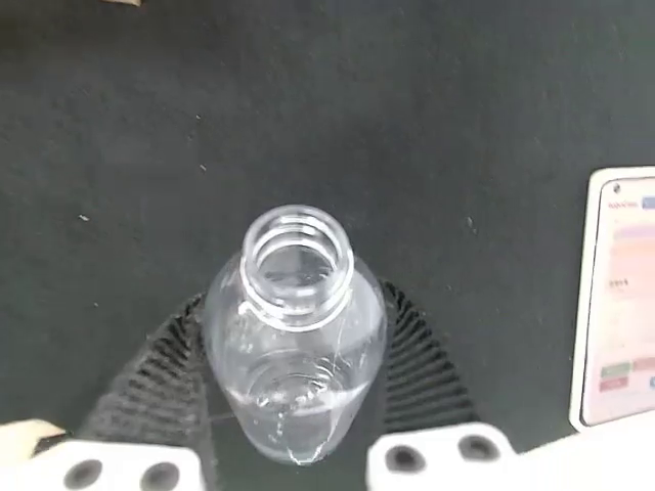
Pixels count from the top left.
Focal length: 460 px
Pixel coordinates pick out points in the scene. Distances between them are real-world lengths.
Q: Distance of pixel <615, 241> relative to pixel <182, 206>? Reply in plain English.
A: The estimated distance from pixel <615, 241> to pixel <182, 206> is 23.8 centimetres.
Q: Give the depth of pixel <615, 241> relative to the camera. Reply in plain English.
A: The estimated depth of pixel <615, 241> from the camera is 26.7 centimetres.
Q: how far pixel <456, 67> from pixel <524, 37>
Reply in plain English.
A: Measured in 3D, the distance from pixel <456, 67> to pixel <524, 37> is 4.0 centimetres.
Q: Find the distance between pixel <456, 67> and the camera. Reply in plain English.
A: Looking through the camera, pixel <456, 67> is about 22.5 centimetres away.
